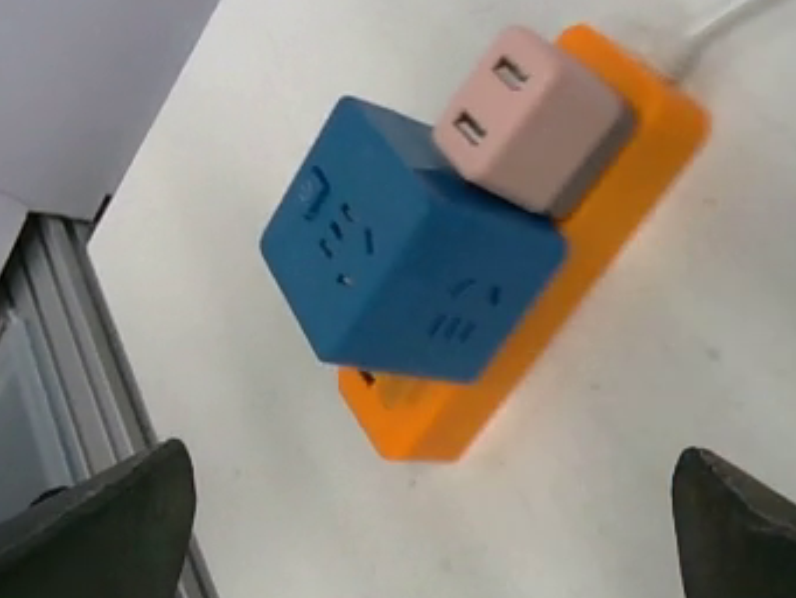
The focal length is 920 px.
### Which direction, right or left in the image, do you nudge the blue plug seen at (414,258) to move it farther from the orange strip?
left

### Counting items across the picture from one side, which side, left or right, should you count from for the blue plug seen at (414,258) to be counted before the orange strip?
left

